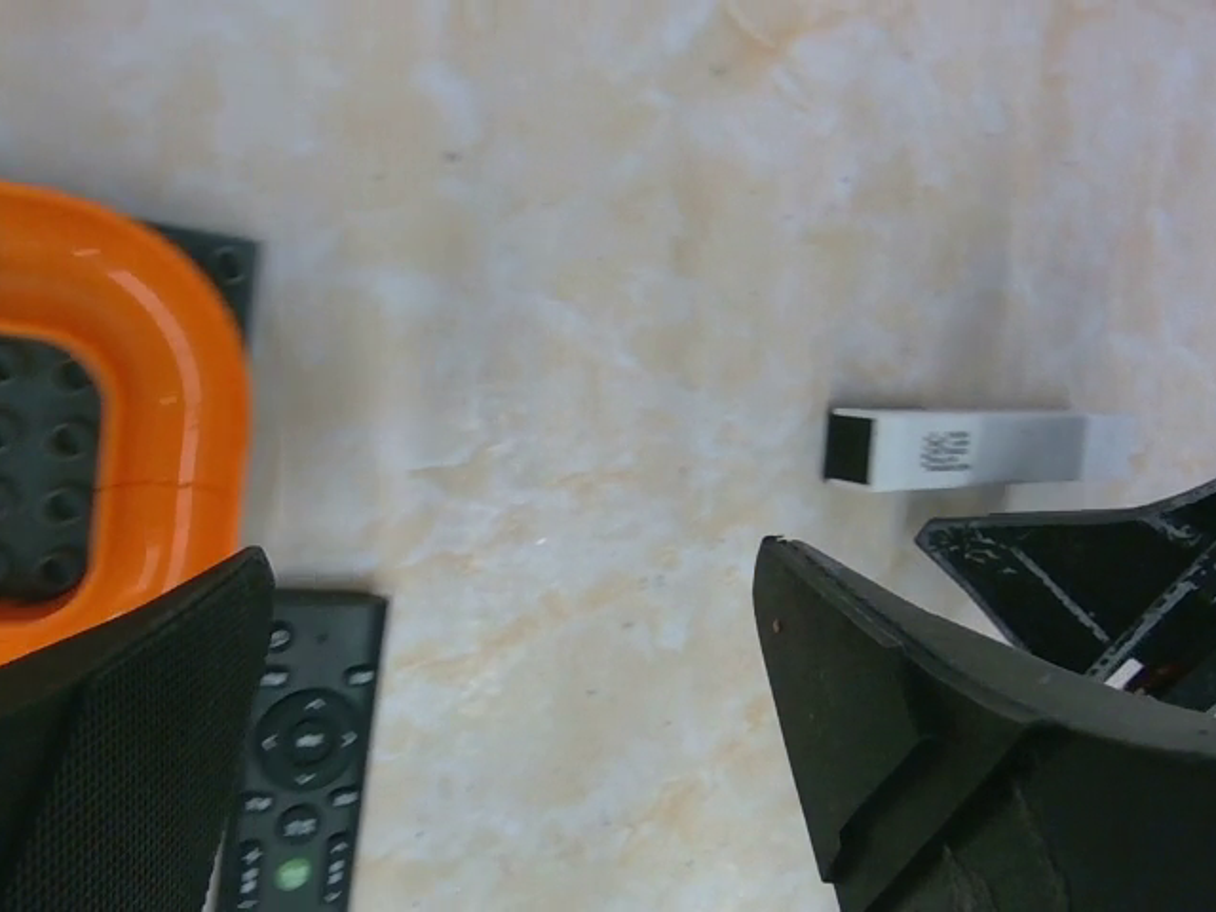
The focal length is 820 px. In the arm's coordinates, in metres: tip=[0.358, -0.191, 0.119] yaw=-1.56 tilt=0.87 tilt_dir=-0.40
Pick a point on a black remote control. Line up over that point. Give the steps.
Black remote control: at (295, 825)
Where the gripper would land: (375, 494)
Gap right in the image ≈ -0.027 m
Gap up in the image ≈ -0.092 m
Image right, in the arm's axes = (cos(yaw), sin(yaw)) = (cos(-1.56), sin(-1.56)) = (0.011, -1.000)
Image up, in the arm's axes = (-sin(yaw), cos(yaw)) = (1.000, 0.011)
Move = gap right × image right + gap up × image up = -0.027 × (0.011, -1.000) + (-0.092) × (1.000, 0.011) = (-0.092, 0.026) m
New position = tip + move = (0.358, -0.191) + (-0.092, 0.026) = (0.266, -0.165) m
Distance to move = √((-0.092)² + 0.026²) = 0.096 m
Lined up to begin with (within 0.02 m)? 0.096 ≥ 0.02, so no
